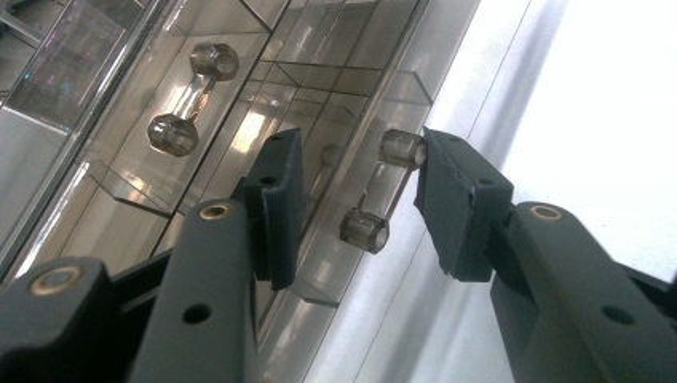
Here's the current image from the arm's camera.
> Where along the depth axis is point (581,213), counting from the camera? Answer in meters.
0.113 m.
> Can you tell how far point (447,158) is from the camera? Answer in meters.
0.095 m.
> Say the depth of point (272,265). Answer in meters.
0.087 m.
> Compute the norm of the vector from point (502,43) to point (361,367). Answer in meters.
0.147 m.
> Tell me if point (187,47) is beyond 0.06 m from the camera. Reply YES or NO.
YES.
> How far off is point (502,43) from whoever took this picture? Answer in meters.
0.150 m.
